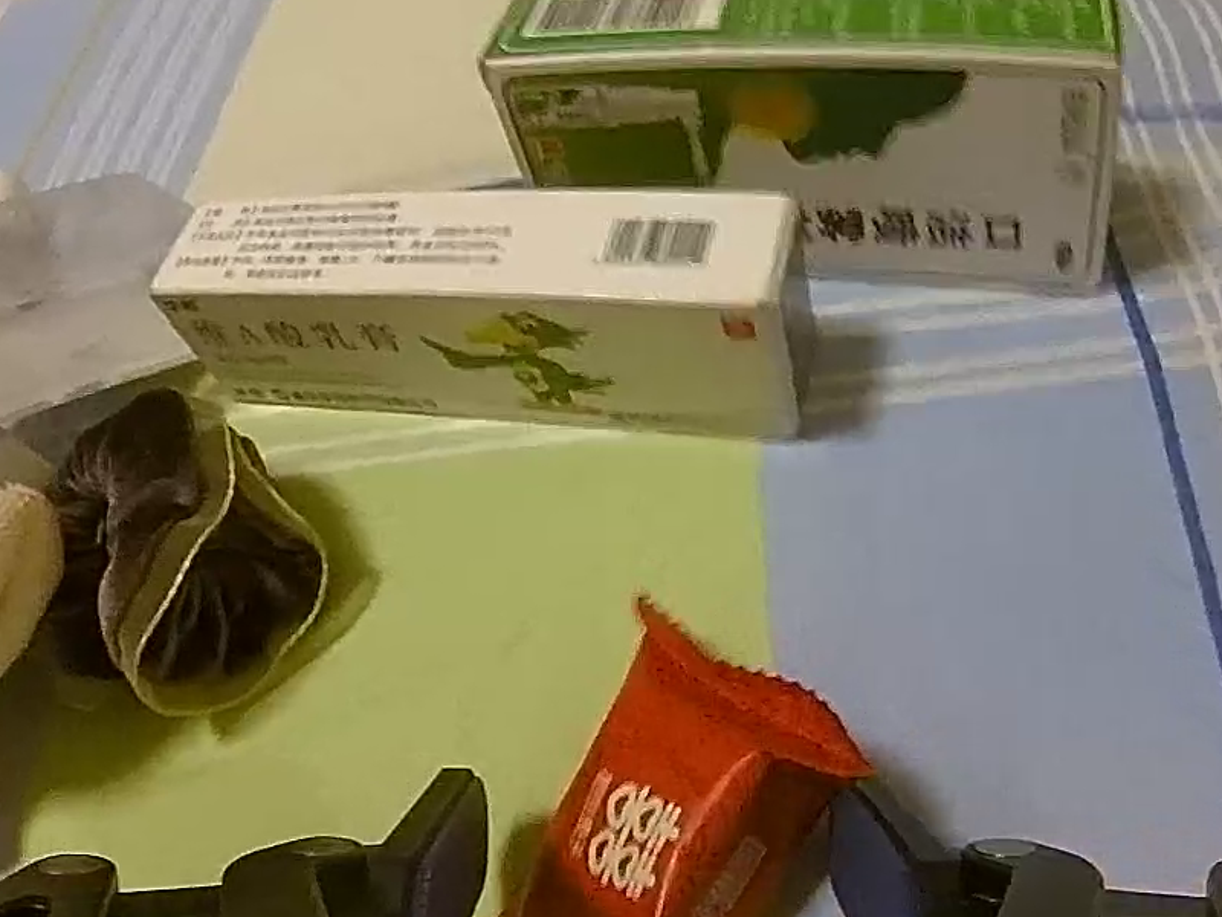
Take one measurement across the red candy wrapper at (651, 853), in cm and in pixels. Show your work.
Physical span ≈ 3.4 cm
Endpoints: (557, 807), (770, 912)
Span in the image = sqrt((770 - 557)^2 + (912 - 807)^2) = 237 px
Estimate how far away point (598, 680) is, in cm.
18.8
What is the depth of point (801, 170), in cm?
20.1
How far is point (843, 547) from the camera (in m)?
0.19
